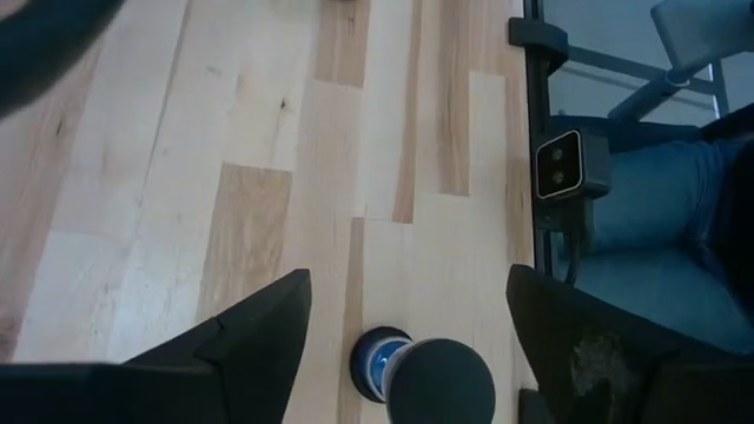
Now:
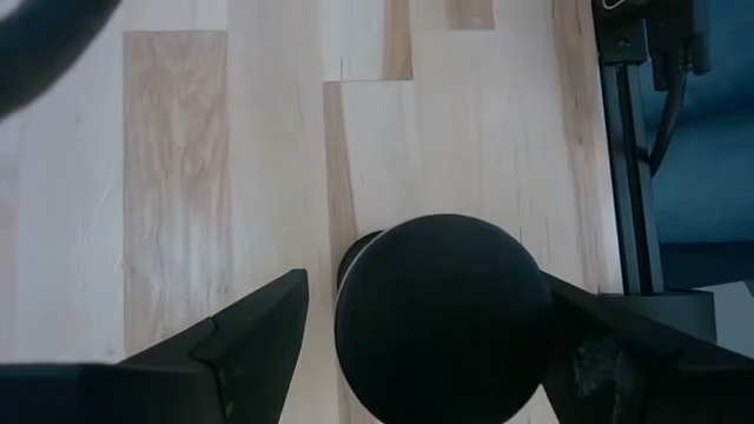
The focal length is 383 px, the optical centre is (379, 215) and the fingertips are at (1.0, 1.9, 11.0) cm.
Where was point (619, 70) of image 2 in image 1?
[545, 232]
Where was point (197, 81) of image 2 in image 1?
[267, 204]
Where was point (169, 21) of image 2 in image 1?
[254, 160]
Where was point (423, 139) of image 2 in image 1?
[414, 266]
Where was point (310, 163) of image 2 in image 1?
[336, 273]
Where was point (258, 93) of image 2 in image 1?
[308, 219]
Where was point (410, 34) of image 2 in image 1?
[414, 193]
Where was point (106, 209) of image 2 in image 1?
[188, 286]
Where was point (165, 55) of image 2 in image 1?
[248, 183]
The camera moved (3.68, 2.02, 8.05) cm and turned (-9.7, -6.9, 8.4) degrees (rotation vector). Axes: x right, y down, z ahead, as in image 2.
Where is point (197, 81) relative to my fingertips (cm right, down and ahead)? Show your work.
Same point in image 1: (267, 204)
Lens distortion: small
With the camera's turn undone = (267, 204) rotated by (9.7, 6.9, -8.4) degrees = (309, 153)
Disparity in x = 309 - 197 = 112 px
Pixels from centre = 309 - 379 = -70 px
Depth = (focal length * move right - pixels from centre * move ahead) / disparity = (383 * 3.68 - (-70) * 8.05) / 112 = (1409.44 - (-563.5)) / 112 = 1972.94 / 112 = 17.6 cm
Right of the camera = (x - centre x) * depth / focal length = (197 - 379) * 17.6 / 383 = -8.4 cm
Down from the camera = (y - centre y) * depth / focal length = (81 - 215) * 17.6 / 383 = -6.2 cm
Offset = (right, down, depth) - fingertips = (-8.4, -6.2, 17.6) - (1.0, 1.9, 11.0) = (-9.4, -8.1, 6.6) cm
Between the fingers? no
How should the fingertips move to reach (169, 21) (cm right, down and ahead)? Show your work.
Same point in image 1: (254, 160)
Lens distortion: small
With the camera's turn undone = (254, 160) rotated by (9.7, 6.9, -8.4) degrees = (288, 111)
Disparity in x = 288 - 169 = 119 px
Pixels from centre = 288 - 379 = -91 px
Depth = (focal length * move right - pixels from centre * move ahead) / disparity = (383 * 3.68 - (-91) * 8.05) / 119 = (1409.44 - (-732.55)) / 119 = 2141.99 / 119 = 18.0 cm
Right of the camera ≈ -10.0 cm
Down from the camera ≈ -9.2 cm
Offset = (right, down, depth) - fingertips = (-10.0, -9.2, 18.0) - (1.0, 1.9, 11.0) = (-11.0, -11.1, 7.0) cm
Between the fingers? no
